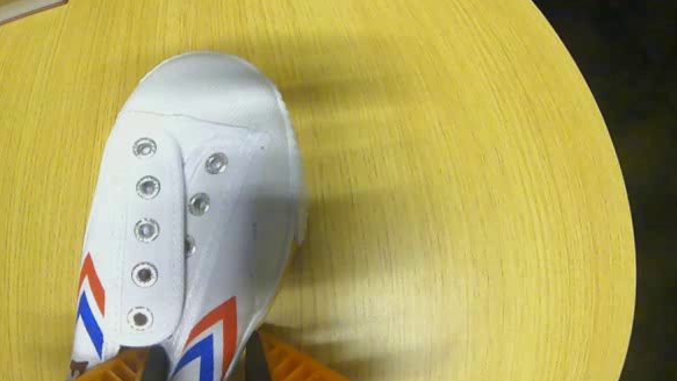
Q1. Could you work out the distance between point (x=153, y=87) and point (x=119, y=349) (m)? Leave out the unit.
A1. 0.122

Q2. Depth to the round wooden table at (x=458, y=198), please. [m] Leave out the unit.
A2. 0.189

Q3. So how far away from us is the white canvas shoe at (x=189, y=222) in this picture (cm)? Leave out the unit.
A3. 12.7

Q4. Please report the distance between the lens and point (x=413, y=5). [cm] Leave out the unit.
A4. 23.2

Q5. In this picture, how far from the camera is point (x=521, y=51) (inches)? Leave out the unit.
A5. 8.9

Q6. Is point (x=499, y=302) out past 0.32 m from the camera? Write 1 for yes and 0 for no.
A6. 0

